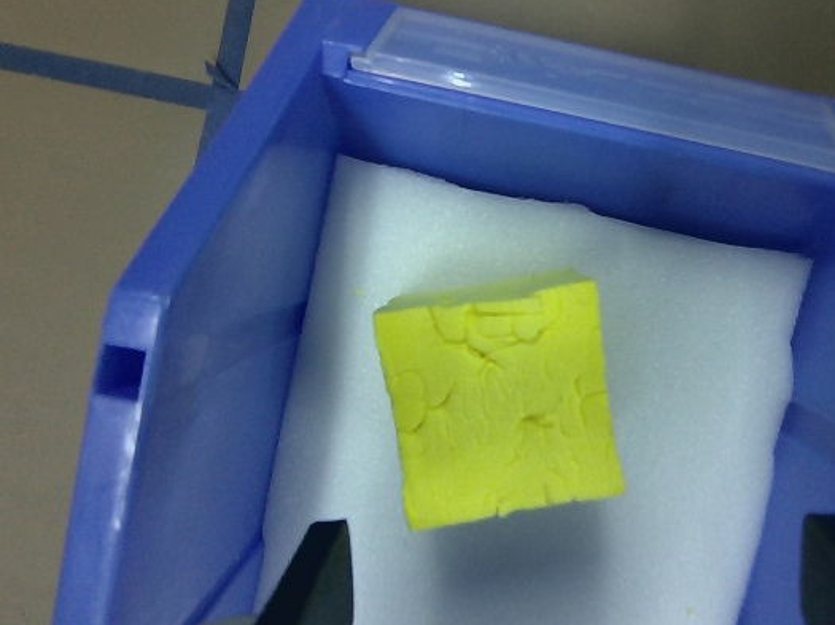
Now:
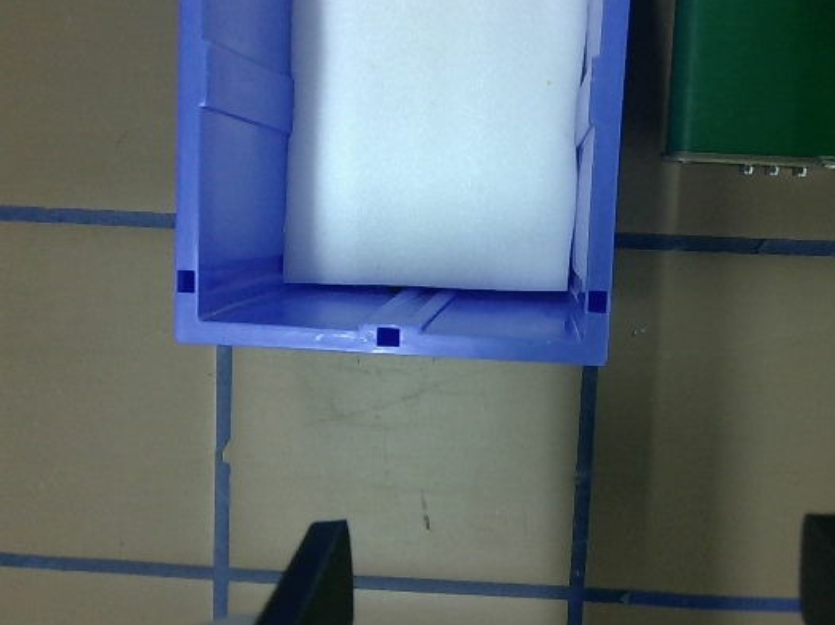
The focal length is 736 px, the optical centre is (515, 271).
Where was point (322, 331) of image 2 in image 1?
out of view
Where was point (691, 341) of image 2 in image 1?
out of view
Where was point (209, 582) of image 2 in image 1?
out of view
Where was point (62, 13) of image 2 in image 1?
out of view
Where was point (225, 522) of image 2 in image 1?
out of view
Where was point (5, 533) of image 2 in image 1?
out of view
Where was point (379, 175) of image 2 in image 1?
out of view
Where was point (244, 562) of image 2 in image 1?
out of view
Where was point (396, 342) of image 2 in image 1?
out of view
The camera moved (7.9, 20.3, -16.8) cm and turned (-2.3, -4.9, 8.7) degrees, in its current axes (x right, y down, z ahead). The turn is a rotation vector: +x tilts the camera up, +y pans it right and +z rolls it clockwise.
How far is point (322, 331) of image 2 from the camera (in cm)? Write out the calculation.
Same point in image 1: out of view, so can't triangulate
Depth ≈ 33.4 cm
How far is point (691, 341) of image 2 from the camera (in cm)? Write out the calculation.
Same point in image 1: out of view, so can't triangulate
Depth ≈ 46.8 cm
